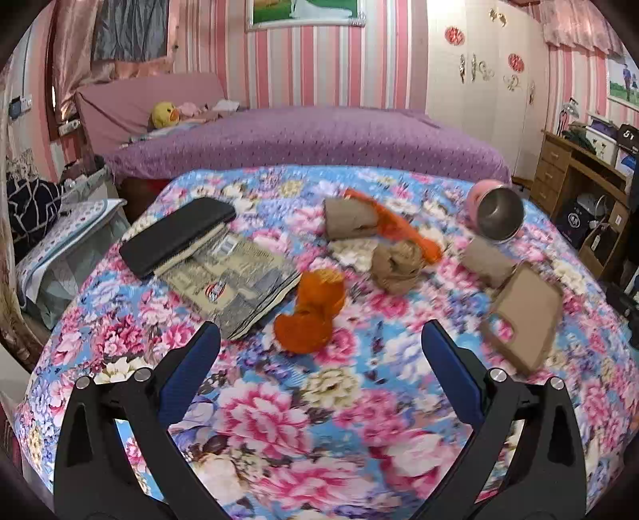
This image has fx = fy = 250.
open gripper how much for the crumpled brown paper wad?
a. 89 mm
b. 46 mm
b
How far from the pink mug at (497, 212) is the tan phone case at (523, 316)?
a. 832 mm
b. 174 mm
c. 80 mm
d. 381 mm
b
